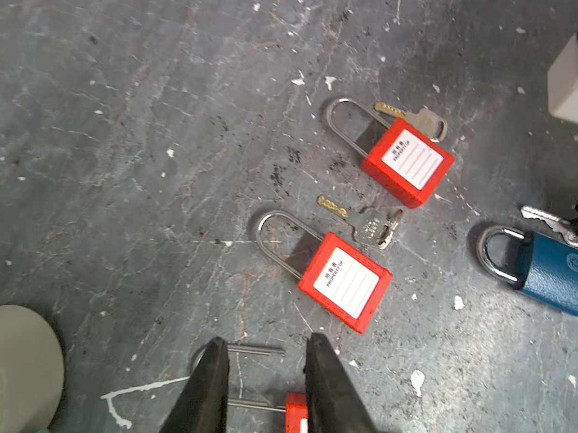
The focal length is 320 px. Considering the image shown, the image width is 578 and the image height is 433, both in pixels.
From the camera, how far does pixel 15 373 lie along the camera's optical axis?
0.564 feet

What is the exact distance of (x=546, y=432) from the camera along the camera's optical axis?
8.43 inches

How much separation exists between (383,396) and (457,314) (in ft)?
0.22

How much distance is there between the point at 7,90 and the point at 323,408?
0.32m

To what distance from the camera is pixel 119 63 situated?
0.25 metres

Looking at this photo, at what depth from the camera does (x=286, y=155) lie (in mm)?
237

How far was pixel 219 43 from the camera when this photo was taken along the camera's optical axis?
0.824 ft

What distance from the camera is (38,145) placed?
0.769ft

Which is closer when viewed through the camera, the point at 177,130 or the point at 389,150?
the point at 389,150

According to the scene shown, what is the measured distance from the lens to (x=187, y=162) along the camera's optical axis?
0.23 metres

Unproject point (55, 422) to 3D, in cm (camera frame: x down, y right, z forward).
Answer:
(11.9, -14.6, 20.8)

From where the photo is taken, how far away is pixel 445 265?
0.23 metres

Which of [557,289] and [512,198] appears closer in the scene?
[557,289]

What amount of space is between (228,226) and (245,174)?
0.121ft

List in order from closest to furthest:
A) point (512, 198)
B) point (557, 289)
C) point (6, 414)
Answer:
point (6, 414) < point (557, 289) < point (512, 198)

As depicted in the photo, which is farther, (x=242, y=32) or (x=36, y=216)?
(x=242, y=32)

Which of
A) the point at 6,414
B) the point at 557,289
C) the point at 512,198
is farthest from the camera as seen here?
the point at 512,198

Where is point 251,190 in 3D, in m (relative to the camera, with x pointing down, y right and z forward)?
(-0.019, -0.028, 0.233)

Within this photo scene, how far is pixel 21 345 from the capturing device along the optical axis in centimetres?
18.4

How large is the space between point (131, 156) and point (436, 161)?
0.22m

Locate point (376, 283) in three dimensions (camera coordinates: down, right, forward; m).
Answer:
(0.036, 0.052, 0.205)

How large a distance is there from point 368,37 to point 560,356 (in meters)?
0.24

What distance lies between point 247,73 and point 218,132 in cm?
5.2
